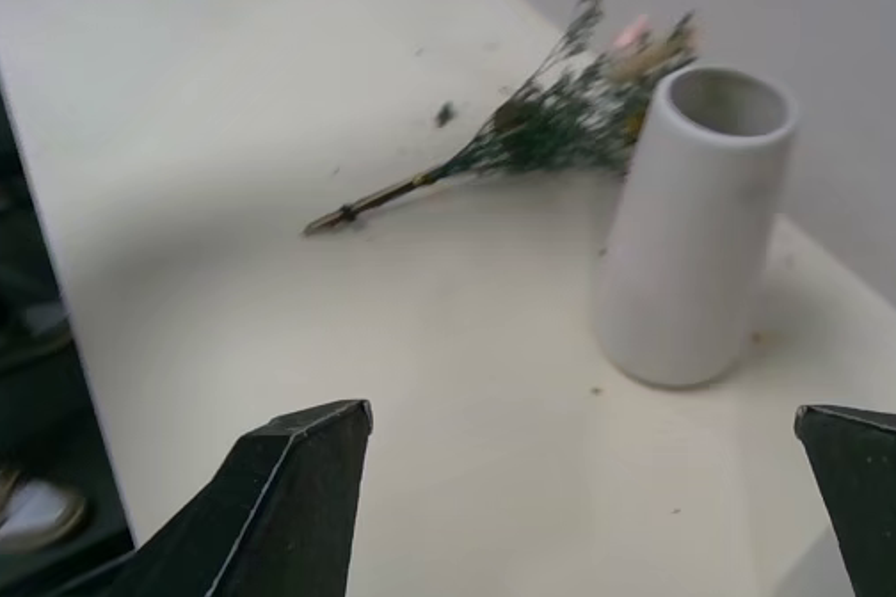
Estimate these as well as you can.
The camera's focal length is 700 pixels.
depth of the cone vase:
299 mm.
the cone vase span across:
70 mm.
the cone vase size along longest axis:
153 mm.
